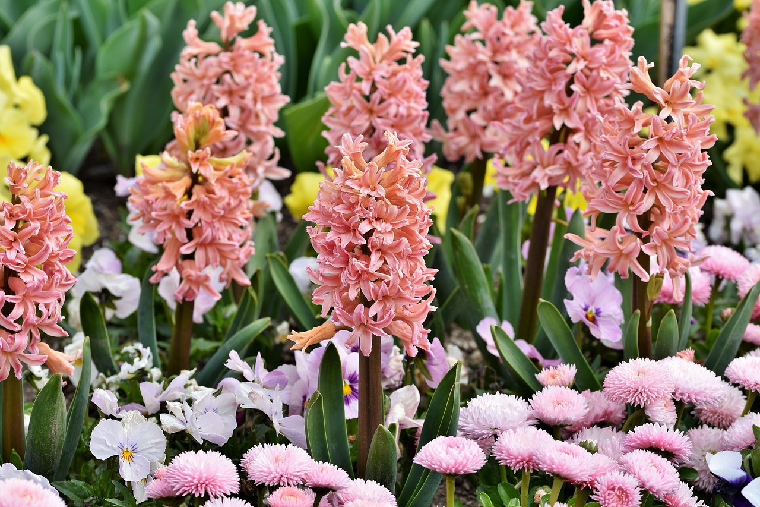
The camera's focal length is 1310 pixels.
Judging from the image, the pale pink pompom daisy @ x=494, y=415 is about 3.9 centimeters long.
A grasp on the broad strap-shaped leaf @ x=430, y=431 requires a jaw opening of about 1.9 centimeters.
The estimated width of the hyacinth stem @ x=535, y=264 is 1.0 centimeters.
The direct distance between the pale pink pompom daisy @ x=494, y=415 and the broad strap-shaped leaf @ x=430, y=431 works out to 3.6 centimeters.
